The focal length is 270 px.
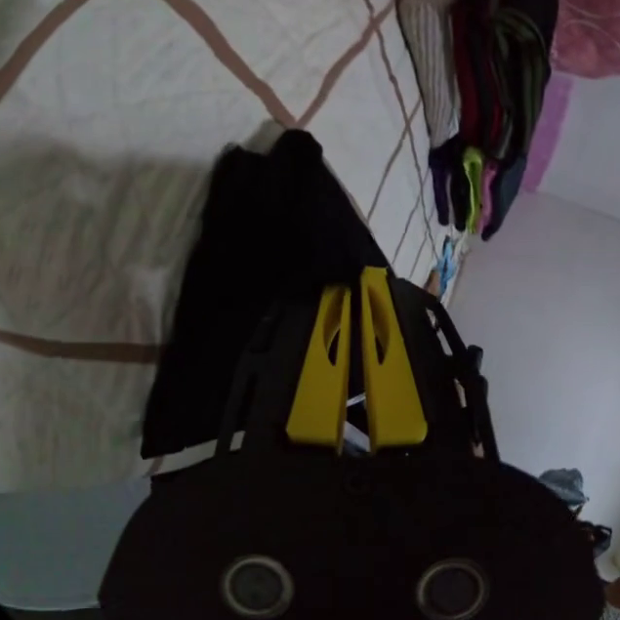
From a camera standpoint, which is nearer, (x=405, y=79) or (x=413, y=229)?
(x=405, y=79)

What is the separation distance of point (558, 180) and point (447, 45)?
2262 mm

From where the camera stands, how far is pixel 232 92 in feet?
0.53

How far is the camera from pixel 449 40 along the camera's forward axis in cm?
25.8

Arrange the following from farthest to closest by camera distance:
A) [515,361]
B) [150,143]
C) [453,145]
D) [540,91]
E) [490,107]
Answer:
[515,361]
[453,145]
[490,107]
[540,91]
[150,143]

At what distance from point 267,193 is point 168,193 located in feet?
0.24

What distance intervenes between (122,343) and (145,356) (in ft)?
0.08

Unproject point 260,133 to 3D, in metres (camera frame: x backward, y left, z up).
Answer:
(-0.198, 0.046, 0.146)

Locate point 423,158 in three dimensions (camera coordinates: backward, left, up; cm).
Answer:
(-53.9, -26.2, 35.2)

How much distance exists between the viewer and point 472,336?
1.93 m

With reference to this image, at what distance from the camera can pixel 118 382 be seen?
176 millimetres

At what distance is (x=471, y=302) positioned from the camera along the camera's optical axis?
1973 millimetres

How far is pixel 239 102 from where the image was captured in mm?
170

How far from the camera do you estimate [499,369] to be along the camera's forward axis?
5.835 feet

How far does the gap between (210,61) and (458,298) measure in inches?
90.41

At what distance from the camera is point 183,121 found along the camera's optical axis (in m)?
0.15

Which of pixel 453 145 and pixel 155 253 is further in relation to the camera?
pixel 453 145

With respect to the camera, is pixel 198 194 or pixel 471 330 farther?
pixel 471 330

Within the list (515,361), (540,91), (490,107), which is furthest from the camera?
(515,361)

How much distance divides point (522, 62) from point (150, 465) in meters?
0.70

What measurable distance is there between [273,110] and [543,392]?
2.41 metres

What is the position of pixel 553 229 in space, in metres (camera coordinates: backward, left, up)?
(-1.658, -2.062, 0.625)

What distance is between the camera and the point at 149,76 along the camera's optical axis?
0.11m
